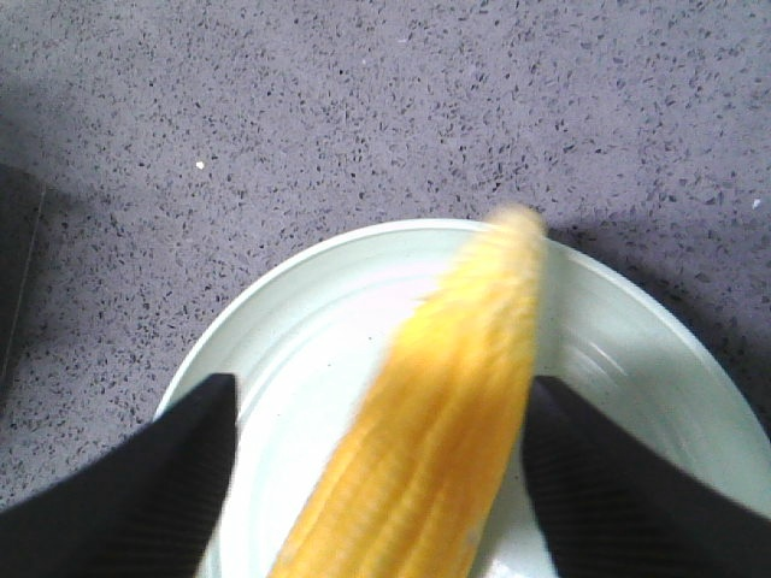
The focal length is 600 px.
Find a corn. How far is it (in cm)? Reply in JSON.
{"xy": [398, 508], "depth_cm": 14.5}
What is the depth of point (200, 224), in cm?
26.0
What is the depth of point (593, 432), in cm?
9.5
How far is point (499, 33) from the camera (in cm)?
23.1
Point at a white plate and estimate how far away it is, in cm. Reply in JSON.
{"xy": [304, 336], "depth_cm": 21.3}
